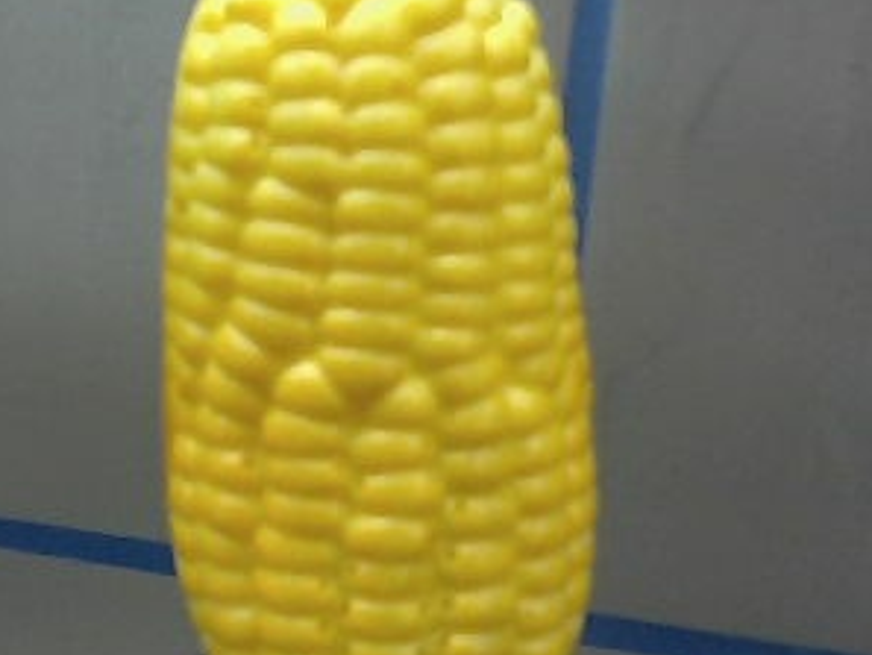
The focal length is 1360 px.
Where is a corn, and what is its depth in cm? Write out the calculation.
Position in the image: (374, 342)
Endpoints: (165, 299), (579, 299)
Span in the image = 579 − 165 = 414 px
Physical span ≈ 4.0 cm
Distance from the camera = focal length × physical span ÷ span in the image = 1360 × 4.0 ÷ 414 = 13.1 cm
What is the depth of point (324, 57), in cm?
11.9
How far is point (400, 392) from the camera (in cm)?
12.3
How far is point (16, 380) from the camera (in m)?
0.394
